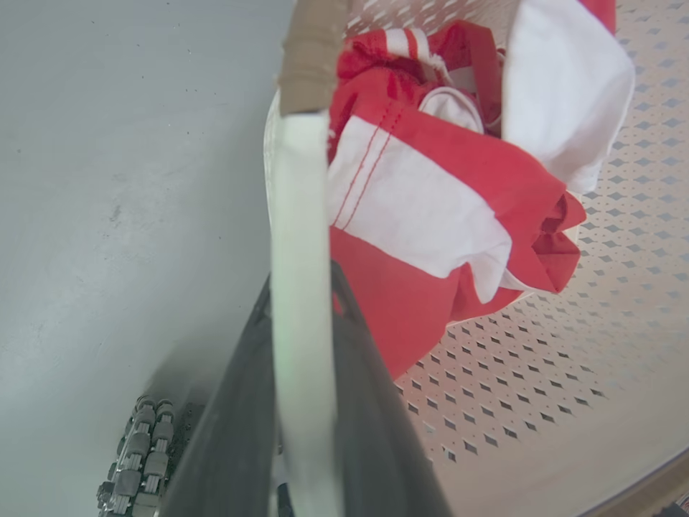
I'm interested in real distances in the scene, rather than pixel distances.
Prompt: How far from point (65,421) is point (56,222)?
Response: That's roughly 24.8 centimeters.

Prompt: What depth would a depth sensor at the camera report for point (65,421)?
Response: 40.4 centimeters.

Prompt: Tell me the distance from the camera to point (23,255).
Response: Point (23,255) sits about 36.0 centimeters away.

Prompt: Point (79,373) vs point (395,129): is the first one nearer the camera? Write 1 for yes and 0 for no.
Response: 0

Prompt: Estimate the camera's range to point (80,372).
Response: Around 40.6 centimeters.

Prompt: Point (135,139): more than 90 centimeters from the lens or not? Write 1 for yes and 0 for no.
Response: 0

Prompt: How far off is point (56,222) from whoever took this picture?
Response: Point (56,222) sits about 36.4 centimeters away.

